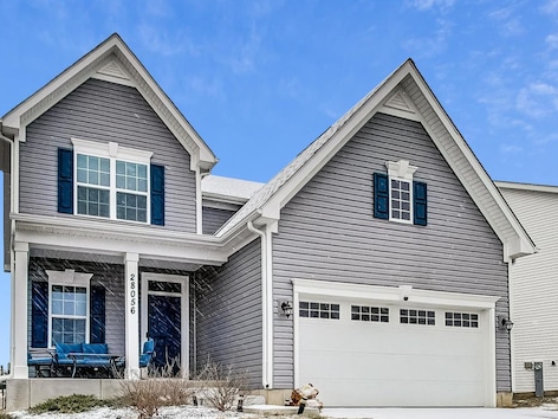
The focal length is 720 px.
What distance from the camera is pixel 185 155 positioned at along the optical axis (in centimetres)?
1742

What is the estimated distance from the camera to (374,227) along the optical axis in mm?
16049

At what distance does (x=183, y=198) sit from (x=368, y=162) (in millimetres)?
4455

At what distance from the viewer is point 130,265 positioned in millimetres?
14989

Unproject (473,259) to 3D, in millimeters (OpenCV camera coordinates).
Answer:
(4580, 1186, 17220)

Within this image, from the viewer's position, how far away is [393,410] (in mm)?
14683

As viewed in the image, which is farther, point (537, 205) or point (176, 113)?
point (537, 205)

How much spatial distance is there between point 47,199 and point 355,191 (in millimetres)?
6714

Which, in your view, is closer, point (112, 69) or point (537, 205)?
point (112, 69)

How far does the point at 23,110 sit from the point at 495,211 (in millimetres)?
11073

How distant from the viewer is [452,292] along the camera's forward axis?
16.7m

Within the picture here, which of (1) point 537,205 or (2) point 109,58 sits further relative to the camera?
(1) point 537,205

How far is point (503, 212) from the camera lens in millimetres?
17294

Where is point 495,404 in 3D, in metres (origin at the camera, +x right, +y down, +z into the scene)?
(5.02, 4.50, 16.88)

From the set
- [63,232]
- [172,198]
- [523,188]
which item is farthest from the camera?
[523,188]

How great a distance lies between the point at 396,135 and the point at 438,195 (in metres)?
1.75

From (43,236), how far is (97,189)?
217cm

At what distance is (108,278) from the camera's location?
660 inches

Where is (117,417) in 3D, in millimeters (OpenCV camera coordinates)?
(-2500, 3215, 11063)

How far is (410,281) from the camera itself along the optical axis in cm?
1621

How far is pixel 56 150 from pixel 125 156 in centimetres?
162

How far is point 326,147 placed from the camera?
15.1m

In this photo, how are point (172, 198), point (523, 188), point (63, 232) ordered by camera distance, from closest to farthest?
point (63, 232)
point (172, 198)
point (523, 188)
